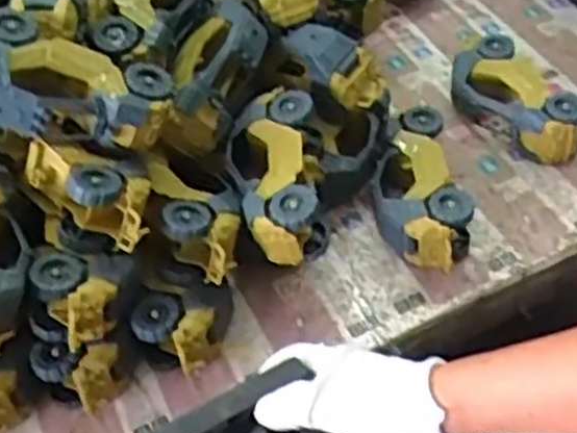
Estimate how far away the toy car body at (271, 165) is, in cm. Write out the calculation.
Edge pixels: (264, 93), (287, 266)
Physical span ≈ 14.7 cm
Span in the image = √((287 - 264)² + (266 - 93)²) = 175 px
Focal length ≈ 780 px
Distance = focal length · physical span / span in the image = 780 · 14.7 / 175 = 65.5 cm
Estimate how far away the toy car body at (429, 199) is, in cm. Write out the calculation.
Edge pixels: (390, 116), (448, 270)
Physical span ≈ 14.7 cm
Span in the image = √((448 - 390)² + (270 - 116)²) = 165 px
Distance = focal length · physical span / span in the image = 780 · 14.7 / 165 = 69.5 cm
